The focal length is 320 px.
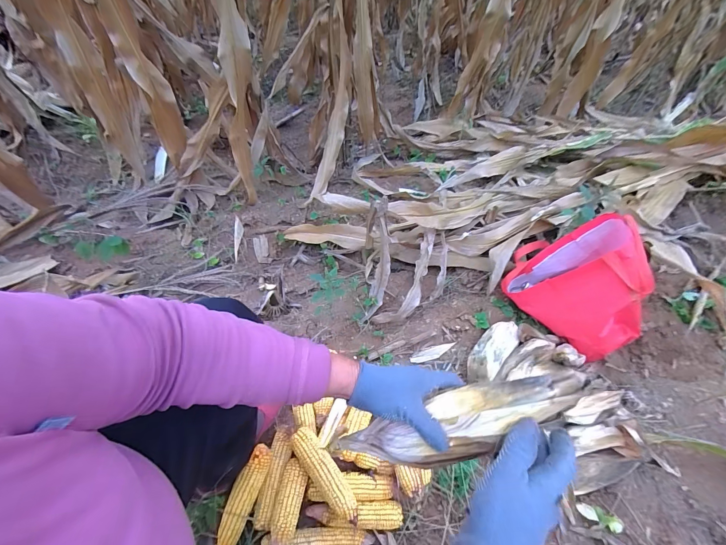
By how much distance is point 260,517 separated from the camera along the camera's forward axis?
0.61 m

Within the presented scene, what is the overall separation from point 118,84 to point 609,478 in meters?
1.96

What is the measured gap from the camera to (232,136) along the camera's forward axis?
1.20 metres

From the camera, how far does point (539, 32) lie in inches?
73.26

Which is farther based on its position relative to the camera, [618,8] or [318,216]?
[618,8]

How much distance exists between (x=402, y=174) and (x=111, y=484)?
1.48 meters

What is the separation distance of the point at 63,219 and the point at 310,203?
95.6 cm

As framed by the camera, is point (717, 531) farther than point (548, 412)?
Yes

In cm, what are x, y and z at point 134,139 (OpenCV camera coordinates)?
(-96.8, -56.3, 135.1)

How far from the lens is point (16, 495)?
174 millimetres

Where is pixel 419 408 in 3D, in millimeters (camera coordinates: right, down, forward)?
(62, 147, 346)

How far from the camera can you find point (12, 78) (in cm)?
180.4

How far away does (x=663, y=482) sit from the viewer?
0.71 m

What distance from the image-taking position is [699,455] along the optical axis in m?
0.74

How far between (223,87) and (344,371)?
2.31m

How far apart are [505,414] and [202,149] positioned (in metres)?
1.43

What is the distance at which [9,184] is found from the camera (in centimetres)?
118.8

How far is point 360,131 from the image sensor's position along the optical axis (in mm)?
1658

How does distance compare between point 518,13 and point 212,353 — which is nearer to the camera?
point 212,353

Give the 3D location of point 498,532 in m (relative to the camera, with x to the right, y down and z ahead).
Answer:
(0.104, 0.201, 0.246)

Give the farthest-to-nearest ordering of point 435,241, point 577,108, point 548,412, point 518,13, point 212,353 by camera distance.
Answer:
point 577,108
point 518,13
point 435,241
point 212,353
point 548,412

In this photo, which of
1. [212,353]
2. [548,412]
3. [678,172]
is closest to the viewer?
[548,412]

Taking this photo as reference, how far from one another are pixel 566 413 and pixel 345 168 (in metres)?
1.36
